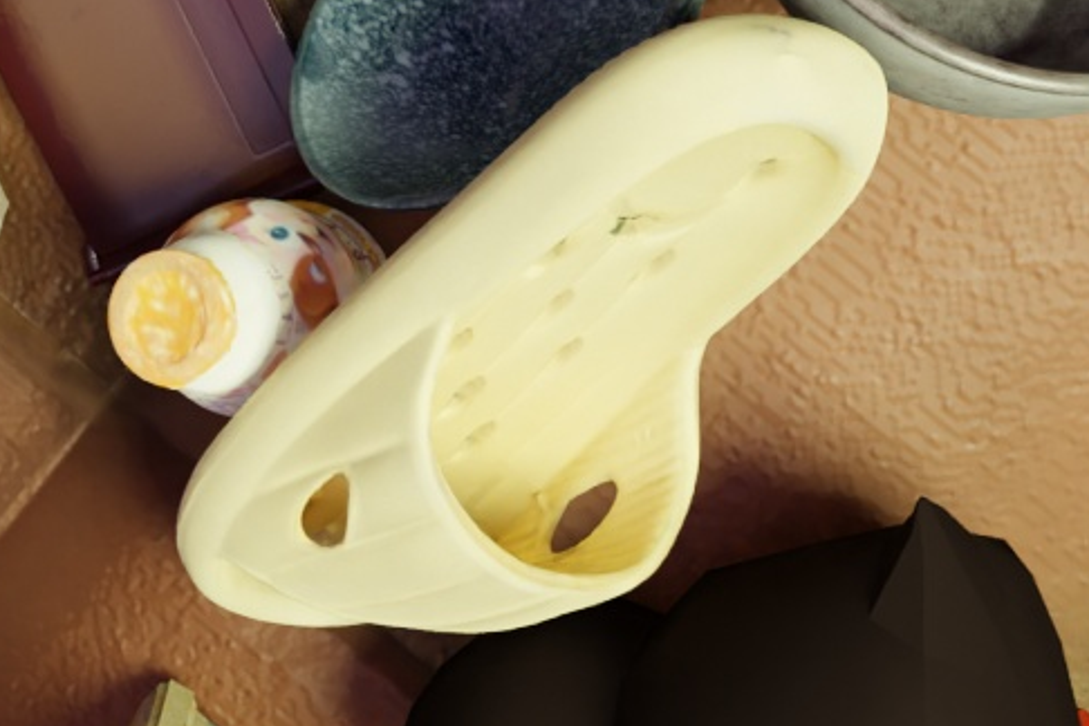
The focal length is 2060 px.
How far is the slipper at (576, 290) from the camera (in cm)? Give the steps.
Edges: (254, 622), (859, 44)
True size across the view ≈ 21.4 cm
Size in pixels = sqrt((859 - 254)^2 + (622 - 44)^2) = 837 px
Distance = focal length * true size / size in pixels = 2060 * 21.4 / 837 = 52.7 cm
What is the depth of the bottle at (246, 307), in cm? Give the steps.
Edges: (320, 204), (143, 382)
True size across the view ≈ 7.1 cm
Size in pixels = sqrt((320 - 143)^2 + (382 - 204)^2) = 251 px
Distance = focal length * true size / size in pixels = 2060 * 7.1 / 251 = 58.3 cm
